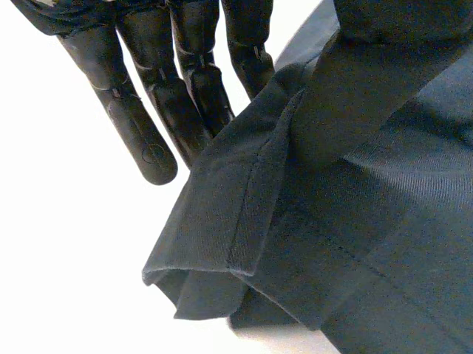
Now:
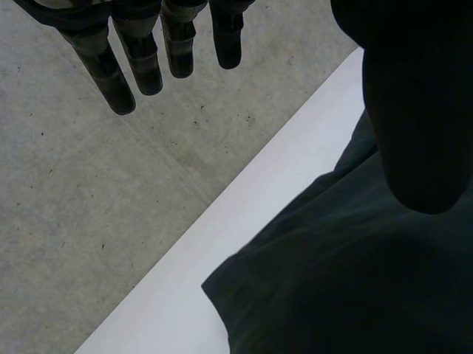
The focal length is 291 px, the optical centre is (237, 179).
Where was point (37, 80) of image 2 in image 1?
out of view
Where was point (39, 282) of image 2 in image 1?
out of view
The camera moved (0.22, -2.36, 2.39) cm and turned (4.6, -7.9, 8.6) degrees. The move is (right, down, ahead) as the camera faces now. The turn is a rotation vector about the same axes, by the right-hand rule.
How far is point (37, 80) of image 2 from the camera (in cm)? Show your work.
Match in image 1: out of view, so can't triangulate
Estimated depth ≈ 50.8 cm
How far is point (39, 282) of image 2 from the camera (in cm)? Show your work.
Match in image 1: out of view, so can't triangulate
Estimated depth ≈ 49.8 cm
